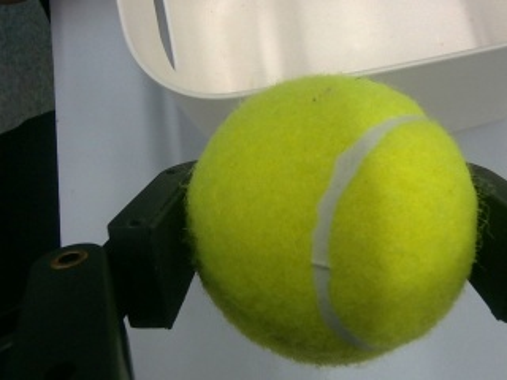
how wide the ball is?
roughly 2.4 inches
In this picture, how far from the camera is the ball?
roughly 2.3 inches
